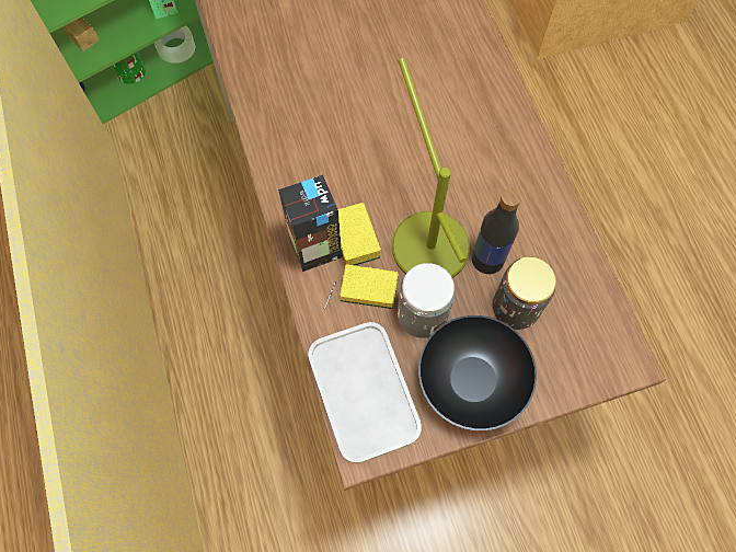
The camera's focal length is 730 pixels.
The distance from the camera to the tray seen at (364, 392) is 1.2 meters.
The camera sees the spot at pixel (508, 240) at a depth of 1.2 meters.
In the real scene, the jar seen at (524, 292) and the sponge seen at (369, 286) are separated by 0.3 meters, point to point.
